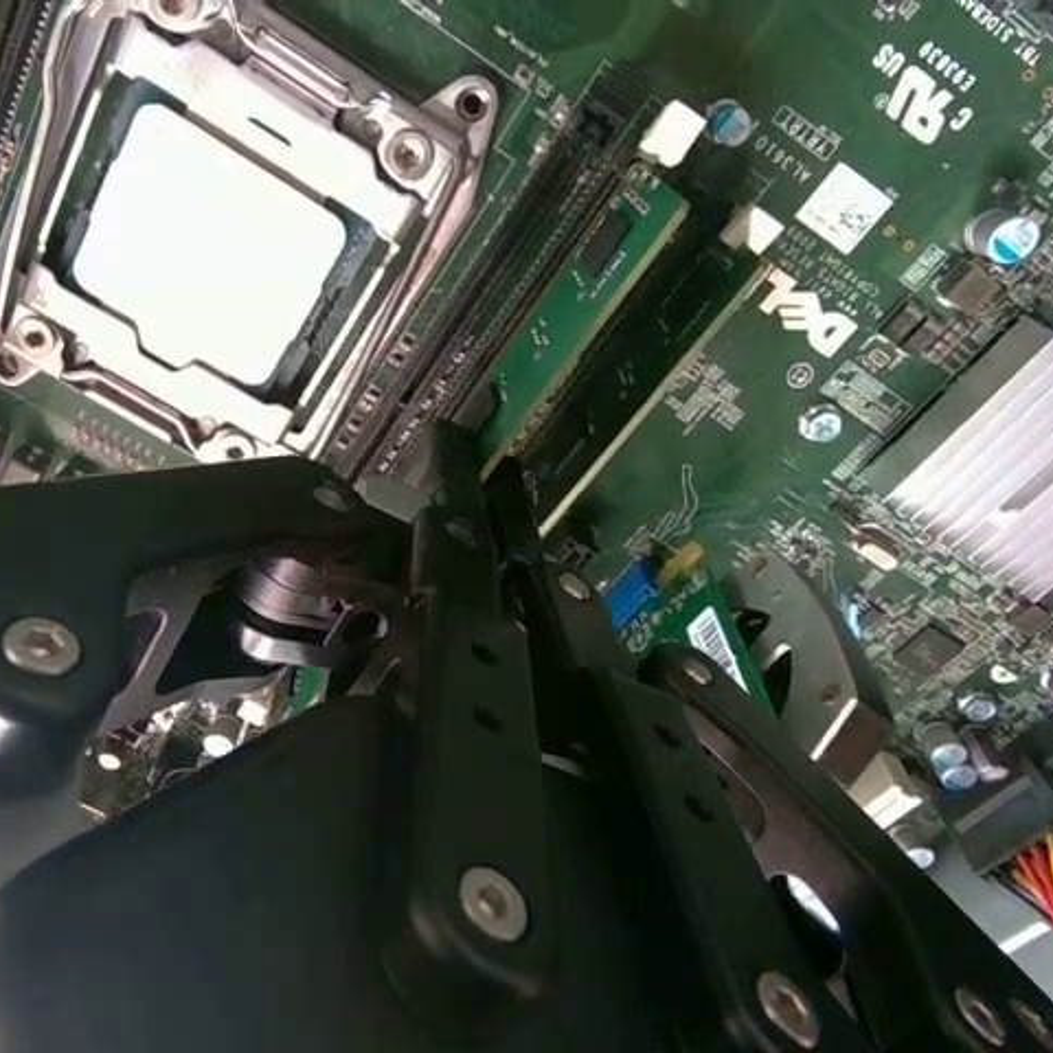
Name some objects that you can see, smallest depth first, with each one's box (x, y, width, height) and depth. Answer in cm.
1. blue silver capacitor: [706, 99, 49, 48], 14.5 cm
2. blue silver capacitor: [963, 208, 79, 60], 14.8 cm
3. black memory slot: [327, 64, 327, 412], 17.8 cm
4. blue silver capacitor: [956, 691, 44, 33], 20.5 cm

